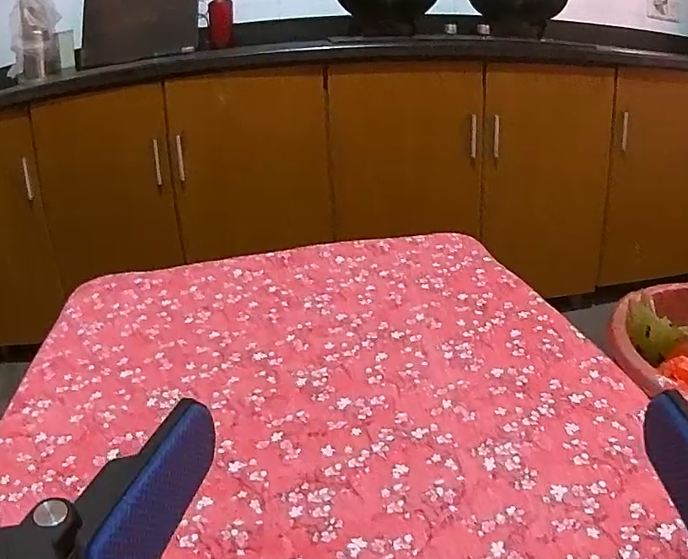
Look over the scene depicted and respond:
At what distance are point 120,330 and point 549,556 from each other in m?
0.465

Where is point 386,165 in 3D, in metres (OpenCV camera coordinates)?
(0.099, -0.272, 1.222)

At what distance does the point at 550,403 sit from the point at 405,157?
0.928 meters

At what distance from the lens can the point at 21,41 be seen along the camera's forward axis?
1.290 metres

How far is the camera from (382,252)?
0.678 meters

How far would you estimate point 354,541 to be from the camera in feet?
0.923

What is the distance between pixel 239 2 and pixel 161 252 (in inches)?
34.73

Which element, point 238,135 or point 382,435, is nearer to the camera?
point 382,435

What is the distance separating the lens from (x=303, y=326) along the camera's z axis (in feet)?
1.717

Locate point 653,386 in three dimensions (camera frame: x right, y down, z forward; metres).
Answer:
(0.256, 0.095, 0.374)

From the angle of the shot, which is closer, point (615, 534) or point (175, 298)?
point (615, 534)

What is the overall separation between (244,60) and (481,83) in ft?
1.851

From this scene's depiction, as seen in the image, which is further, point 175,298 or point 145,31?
point 145,31

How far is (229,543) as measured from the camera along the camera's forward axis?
0.931 feet

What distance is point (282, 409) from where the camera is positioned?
0.405m

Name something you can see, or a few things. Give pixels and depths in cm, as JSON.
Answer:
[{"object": "red floral cloth", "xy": [331, 393], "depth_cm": 41.9}]

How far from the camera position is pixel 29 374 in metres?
0.457

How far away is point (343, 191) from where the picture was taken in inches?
48.80
